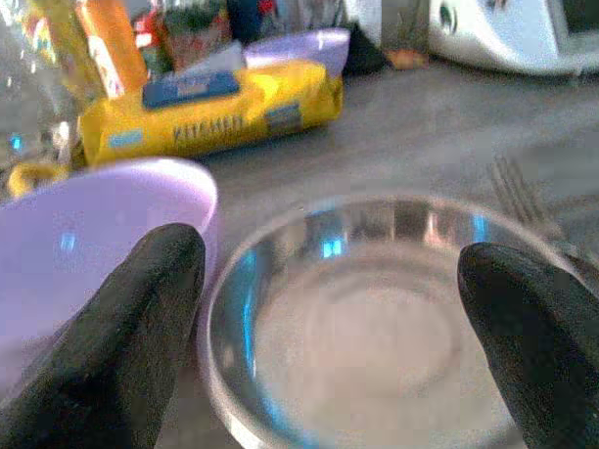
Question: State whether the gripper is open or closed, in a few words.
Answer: The gripper is open.

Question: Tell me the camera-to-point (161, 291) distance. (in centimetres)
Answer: roughly 7.3 cm

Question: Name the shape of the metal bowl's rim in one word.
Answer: Round

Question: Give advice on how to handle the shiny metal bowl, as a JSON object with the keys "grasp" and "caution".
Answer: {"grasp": "pinch the rim with one finger inside and one outside", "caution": "keep it level and grip firmly, as smooth metal can slip"}

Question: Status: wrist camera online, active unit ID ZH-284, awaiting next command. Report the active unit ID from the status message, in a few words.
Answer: ZH-284

